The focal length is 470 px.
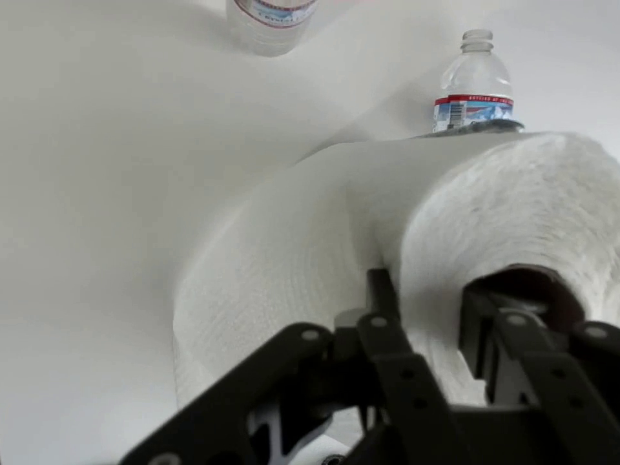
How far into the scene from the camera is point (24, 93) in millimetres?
391

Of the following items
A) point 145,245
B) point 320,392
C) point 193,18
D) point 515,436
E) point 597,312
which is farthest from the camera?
point 145,245

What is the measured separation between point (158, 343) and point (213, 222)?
0.404ft

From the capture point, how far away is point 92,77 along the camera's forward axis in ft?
1.30

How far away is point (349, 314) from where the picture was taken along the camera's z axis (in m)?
0.12

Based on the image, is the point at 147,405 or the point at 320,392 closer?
the point at 320,392

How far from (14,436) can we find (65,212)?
0.664ft

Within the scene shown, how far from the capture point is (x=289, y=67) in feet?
1.37

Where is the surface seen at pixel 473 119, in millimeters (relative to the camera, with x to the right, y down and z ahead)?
(131, -90, 371)

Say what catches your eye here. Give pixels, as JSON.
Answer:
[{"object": "paper towel roll", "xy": [571, 186]}]

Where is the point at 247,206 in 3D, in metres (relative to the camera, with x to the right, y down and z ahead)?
(-0.056, -0.023, 0.430)

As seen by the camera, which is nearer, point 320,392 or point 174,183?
point 320,392

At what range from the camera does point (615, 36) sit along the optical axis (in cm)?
43.6

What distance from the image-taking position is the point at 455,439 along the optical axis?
7.2cm

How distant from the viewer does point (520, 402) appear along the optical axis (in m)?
0.09

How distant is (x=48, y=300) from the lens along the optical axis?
423 mm

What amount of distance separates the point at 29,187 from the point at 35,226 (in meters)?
0.03

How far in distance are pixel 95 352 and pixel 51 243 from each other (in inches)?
4.11
